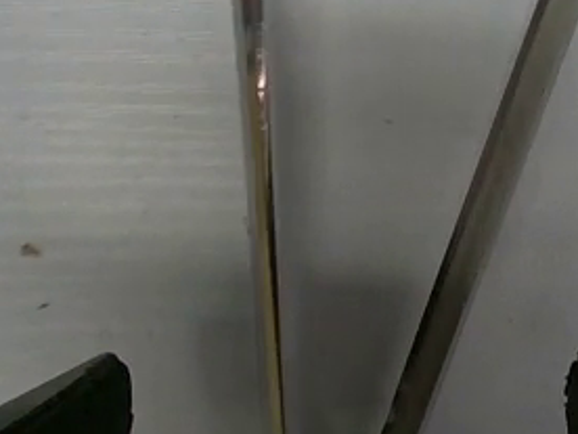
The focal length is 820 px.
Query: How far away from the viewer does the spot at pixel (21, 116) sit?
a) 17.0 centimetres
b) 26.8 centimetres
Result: a)
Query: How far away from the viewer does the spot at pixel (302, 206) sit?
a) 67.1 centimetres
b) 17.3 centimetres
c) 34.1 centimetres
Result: b)
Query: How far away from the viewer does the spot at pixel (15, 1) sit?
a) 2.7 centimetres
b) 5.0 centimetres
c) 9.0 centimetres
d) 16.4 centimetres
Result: d)
